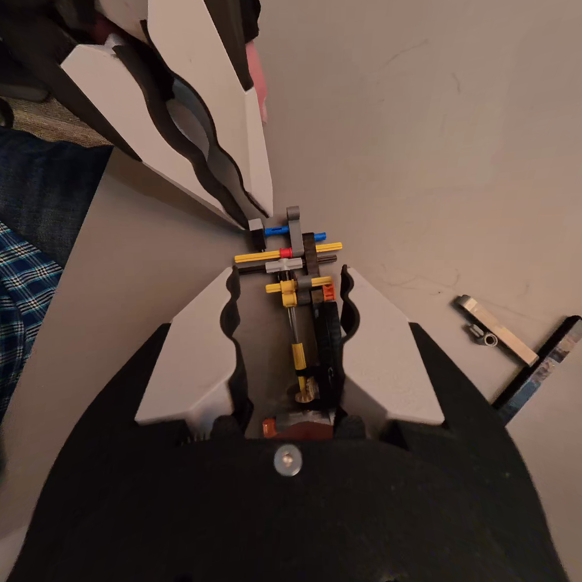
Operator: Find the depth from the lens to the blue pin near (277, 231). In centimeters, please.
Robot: 16.3cm
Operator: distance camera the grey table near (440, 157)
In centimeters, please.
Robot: 16.9cm
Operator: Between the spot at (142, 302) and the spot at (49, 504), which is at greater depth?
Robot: the spot at (142, 302)
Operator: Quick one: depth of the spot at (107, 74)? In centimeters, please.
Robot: 10.1cm
